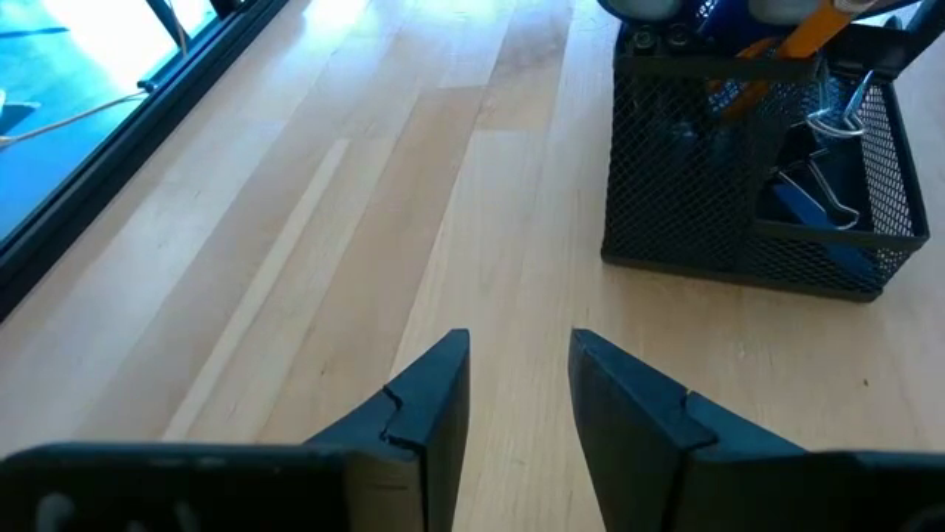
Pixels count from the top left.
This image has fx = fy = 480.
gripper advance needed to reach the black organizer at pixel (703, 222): 8 cm
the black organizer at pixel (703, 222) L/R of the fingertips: right
